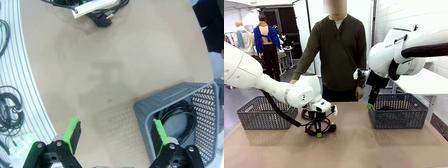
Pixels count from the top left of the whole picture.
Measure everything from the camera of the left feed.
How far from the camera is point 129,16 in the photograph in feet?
1.088

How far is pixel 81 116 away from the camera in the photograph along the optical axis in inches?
13.62

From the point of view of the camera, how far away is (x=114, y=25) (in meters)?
0.330

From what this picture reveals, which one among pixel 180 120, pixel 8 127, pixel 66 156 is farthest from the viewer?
pixel 8 127

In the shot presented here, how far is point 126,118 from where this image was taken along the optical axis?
361mm

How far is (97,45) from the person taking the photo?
0.331 metres

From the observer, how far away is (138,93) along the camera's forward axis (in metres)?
0.357

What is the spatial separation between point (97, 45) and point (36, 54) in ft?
0.592

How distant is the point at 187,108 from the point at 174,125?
7.9 cm

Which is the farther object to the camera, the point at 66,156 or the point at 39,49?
the point at 39,49

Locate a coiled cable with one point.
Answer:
(179, 109)

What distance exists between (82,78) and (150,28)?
0.246 metres

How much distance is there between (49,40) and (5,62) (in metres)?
0.328

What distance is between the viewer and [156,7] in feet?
1.104

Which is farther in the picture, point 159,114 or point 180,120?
point 180,120

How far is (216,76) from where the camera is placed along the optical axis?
1.355 meters

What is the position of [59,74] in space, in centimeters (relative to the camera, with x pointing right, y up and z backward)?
(-14.8, 3.4, -32.7)

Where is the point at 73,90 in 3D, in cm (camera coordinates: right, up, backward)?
(-11.0, -1.0, -33.6)
